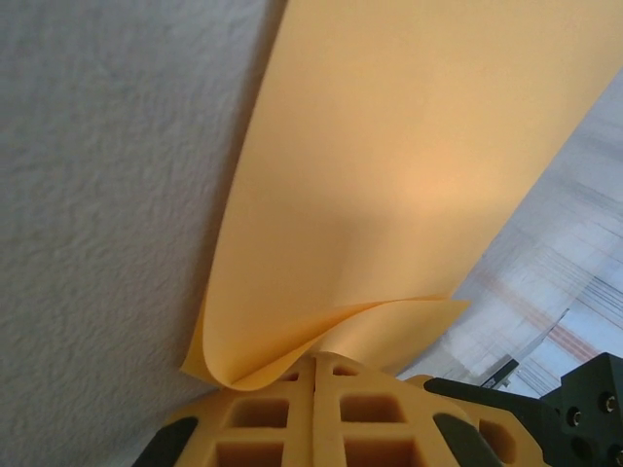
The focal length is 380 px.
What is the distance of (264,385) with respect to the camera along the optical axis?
7.1 cm

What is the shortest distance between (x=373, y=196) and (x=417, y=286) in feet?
0.153

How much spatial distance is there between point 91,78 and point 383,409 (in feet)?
0.230

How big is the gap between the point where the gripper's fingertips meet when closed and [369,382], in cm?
2.3

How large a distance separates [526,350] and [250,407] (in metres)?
0.618

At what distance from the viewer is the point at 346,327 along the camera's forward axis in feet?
0.303

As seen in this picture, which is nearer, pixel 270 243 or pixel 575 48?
pixel 270 243

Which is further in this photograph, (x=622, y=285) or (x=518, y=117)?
(x=622, y=285)

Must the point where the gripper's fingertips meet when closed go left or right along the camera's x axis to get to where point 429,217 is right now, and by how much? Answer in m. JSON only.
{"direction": "right", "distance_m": 0.027}

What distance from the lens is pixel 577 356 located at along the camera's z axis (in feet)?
2.090

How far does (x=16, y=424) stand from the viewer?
0.157ft

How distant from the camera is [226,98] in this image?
0.040m

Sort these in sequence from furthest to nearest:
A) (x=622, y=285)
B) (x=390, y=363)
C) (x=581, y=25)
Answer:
(x=622, y=285), (x=390, y=363), (x=581, y=25)

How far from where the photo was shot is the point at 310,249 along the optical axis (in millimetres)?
67

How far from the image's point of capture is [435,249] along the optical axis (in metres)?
0.099

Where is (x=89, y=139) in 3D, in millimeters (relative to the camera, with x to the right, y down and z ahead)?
(-20, -8, 34)

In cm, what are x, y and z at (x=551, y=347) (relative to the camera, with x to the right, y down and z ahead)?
(43.2, 20.7, 66.6)

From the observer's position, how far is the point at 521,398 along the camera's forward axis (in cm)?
11.7

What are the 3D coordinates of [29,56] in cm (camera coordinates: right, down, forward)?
(-2.1, -1.3, 2.8)

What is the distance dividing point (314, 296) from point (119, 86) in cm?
5.3

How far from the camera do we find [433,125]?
0.069 meters

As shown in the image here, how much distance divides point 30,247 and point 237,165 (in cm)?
2.3

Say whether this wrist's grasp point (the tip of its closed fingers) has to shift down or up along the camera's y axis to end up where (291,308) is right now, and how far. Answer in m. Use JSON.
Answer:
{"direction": "up", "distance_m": 0.019}

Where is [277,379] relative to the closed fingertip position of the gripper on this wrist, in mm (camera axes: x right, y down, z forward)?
(-7, -4, -18)

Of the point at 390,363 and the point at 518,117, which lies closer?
the point at 518,117

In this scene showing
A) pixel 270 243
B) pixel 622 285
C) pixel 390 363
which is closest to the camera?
pixel 270 243
